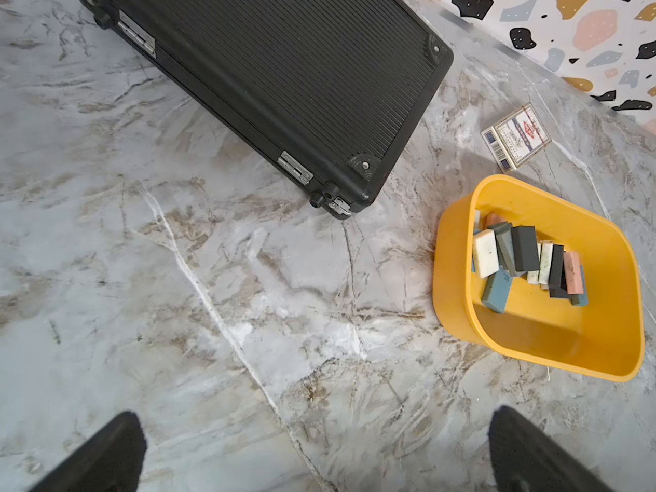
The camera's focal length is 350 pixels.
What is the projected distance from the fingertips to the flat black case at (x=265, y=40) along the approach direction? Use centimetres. About 26.2 centimetres
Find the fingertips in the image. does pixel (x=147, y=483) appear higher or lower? Lower
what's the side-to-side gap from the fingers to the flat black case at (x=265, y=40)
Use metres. Left 0.042 metres
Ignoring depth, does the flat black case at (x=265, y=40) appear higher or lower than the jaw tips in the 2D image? Higher
